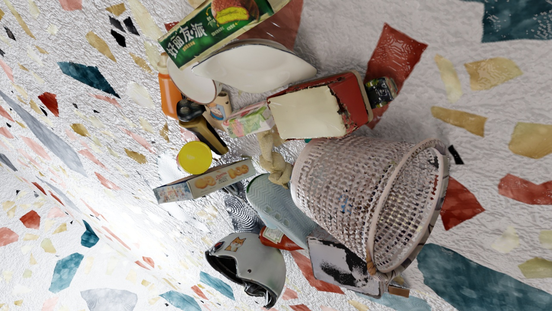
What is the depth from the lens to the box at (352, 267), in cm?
93.2
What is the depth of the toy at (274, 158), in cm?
82.3
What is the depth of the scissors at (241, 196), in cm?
109.0
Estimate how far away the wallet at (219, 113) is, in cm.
84.7
